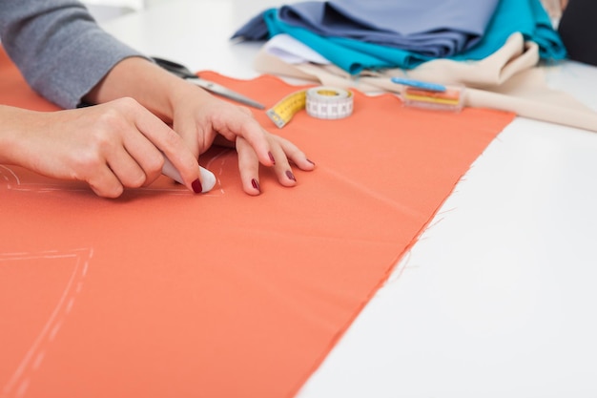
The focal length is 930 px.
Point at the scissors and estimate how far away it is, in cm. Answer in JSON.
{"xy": [204, 82], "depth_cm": 116.0}
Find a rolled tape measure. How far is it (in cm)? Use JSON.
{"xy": [313, 105], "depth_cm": 109.9}
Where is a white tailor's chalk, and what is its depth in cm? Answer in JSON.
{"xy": [176, 176], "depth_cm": 89.8}
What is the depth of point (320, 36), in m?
1.27
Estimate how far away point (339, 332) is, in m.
0.74
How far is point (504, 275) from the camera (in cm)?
80.1
